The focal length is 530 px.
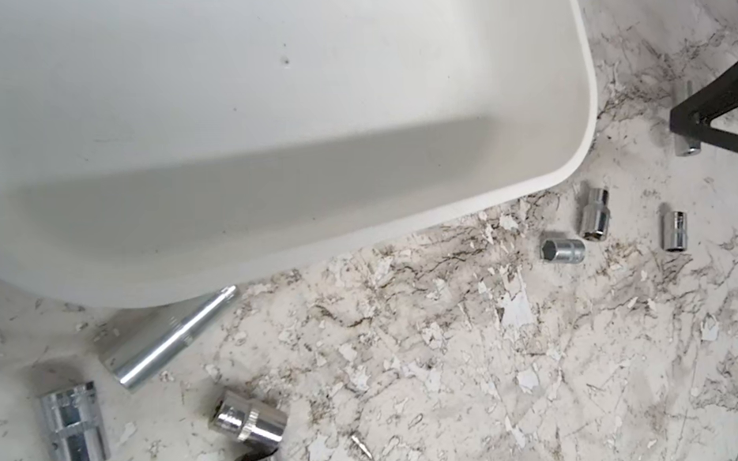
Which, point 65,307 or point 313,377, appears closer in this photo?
point 65,307

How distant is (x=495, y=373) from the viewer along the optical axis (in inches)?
10.88

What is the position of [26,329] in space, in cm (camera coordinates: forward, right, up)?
(19.8, -11.1, -3.1)

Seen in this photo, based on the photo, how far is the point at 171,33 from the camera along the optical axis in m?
0.227

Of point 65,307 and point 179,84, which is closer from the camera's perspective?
point 65,307

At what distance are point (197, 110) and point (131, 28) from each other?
35mm

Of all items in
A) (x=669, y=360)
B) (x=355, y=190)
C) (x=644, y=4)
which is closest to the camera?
(x=355, y=190)

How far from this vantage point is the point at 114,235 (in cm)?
20.9

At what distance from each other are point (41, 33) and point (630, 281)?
33.0 cm

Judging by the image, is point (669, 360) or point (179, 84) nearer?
point (179, 84)

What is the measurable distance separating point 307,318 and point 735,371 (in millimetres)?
348

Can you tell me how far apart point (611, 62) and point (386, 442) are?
284 mm

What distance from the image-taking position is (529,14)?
26.4 centimetres

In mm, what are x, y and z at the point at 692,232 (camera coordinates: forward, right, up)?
(375, 250, -1)

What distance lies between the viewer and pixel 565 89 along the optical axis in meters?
0.254

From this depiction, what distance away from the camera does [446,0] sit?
0.289 metres

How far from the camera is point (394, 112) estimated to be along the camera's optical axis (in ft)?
0.874

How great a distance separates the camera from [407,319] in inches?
10.19

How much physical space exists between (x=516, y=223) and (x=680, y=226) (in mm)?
149

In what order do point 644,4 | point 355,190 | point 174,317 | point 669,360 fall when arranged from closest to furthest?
point 174,317 < point 355,190 < point 669,360 < point 644,4

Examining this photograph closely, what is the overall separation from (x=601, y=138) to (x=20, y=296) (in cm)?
31.7

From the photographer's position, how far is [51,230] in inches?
7.97

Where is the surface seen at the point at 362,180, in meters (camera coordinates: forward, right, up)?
(0.253, -0.001, 0.021)
